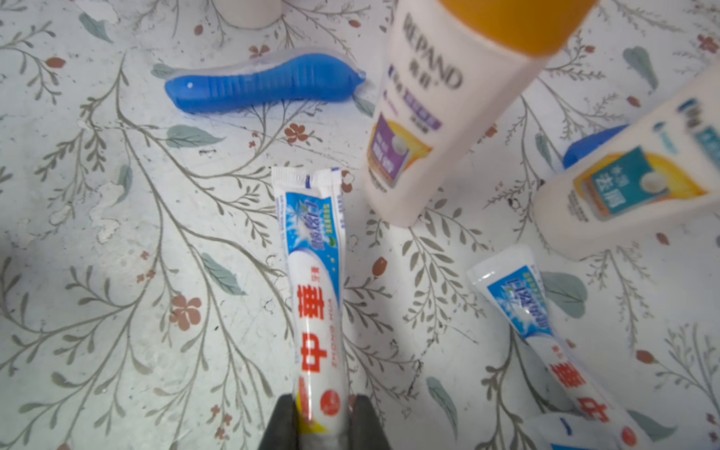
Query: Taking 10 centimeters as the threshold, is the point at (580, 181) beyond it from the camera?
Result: yes
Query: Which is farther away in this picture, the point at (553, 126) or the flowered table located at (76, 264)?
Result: the point at (553, 126)
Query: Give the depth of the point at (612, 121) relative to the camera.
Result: 20.8 centimeters
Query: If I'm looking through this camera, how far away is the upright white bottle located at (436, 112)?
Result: 9.1 centimeters
